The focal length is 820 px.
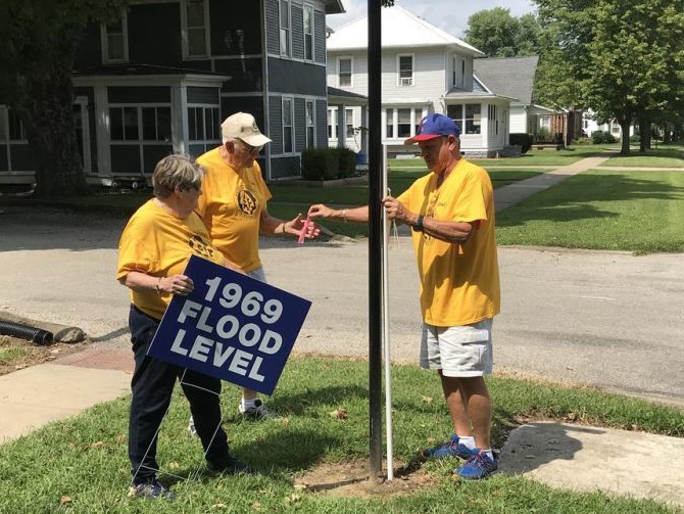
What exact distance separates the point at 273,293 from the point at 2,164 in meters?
26.2

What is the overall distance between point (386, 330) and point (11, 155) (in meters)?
26.0

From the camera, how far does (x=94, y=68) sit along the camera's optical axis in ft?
88.5

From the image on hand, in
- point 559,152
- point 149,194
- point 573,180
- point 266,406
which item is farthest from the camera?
point 559,152

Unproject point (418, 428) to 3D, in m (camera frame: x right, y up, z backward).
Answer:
(0.48, -1.07, -5.13)

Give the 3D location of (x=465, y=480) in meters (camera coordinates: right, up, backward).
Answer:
(0.65, -1.18, -4.34)

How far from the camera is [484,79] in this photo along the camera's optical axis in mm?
64419

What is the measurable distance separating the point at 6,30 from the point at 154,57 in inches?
489

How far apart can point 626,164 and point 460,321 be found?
122ft

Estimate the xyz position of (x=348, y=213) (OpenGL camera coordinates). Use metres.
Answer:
(0.04, 0.25, -4.68)

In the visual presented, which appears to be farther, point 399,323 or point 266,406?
point 399,323

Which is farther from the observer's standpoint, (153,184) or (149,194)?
(149,194)

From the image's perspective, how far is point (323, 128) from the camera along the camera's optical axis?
1240 inches

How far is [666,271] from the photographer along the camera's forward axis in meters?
11.6

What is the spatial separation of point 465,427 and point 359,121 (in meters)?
43.9

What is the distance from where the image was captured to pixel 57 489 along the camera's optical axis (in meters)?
4.13

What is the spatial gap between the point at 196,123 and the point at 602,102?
96.0ft

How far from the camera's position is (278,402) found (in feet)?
18.6

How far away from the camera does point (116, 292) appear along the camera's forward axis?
393 inches

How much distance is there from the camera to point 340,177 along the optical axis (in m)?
29.4

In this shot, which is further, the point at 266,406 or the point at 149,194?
the point at 149,194

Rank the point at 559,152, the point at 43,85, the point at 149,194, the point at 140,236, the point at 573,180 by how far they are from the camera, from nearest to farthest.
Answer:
the point at 140,236 < the point at 43,85 < the point at 149,194 < the point at 573,180 < the point at 559,152

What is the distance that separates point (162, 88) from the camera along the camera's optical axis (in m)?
25.4
